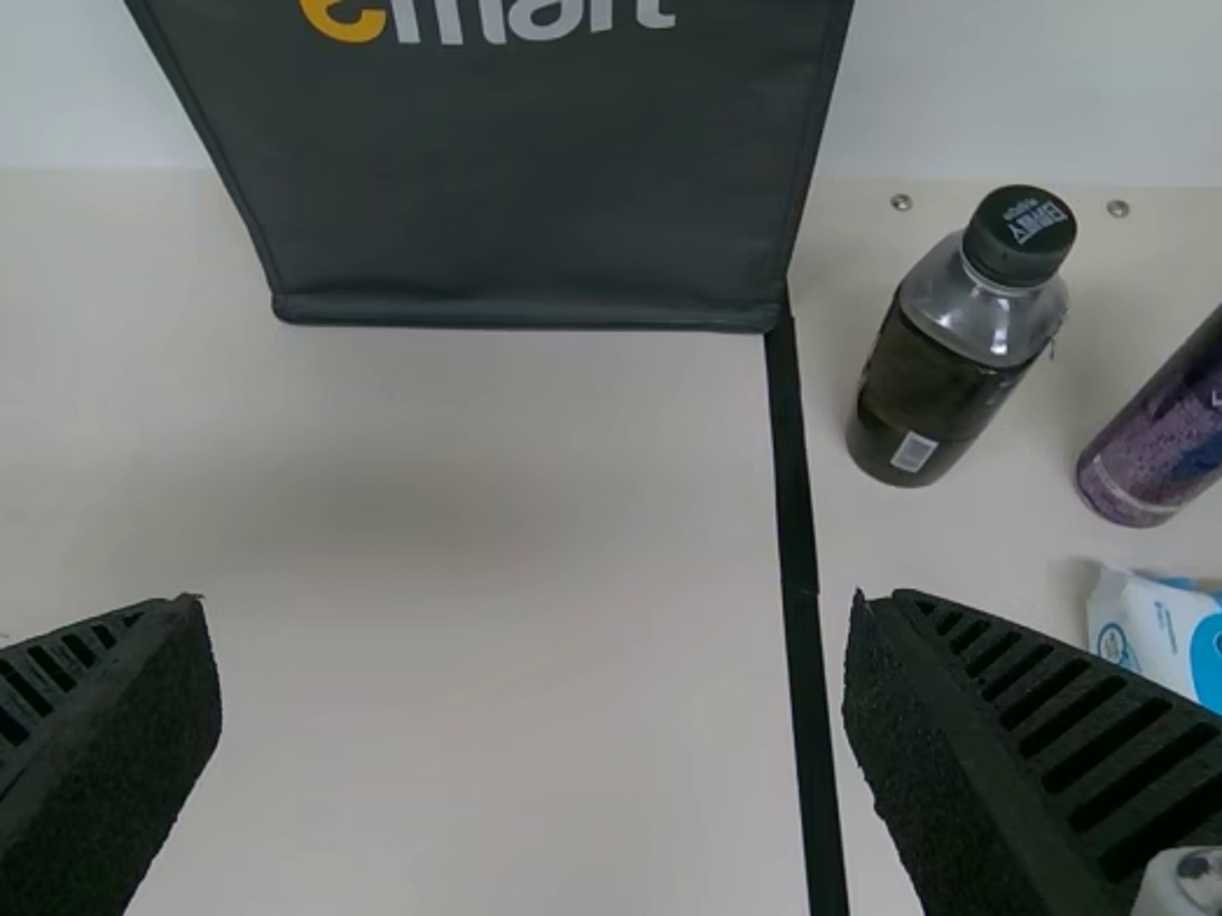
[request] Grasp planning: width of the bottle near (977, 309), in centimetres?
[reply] 6.7cm
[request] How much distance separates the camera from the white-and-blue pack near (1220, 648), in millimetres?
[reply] 422mm
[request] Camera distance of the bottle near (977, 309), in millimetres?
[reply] 393mm
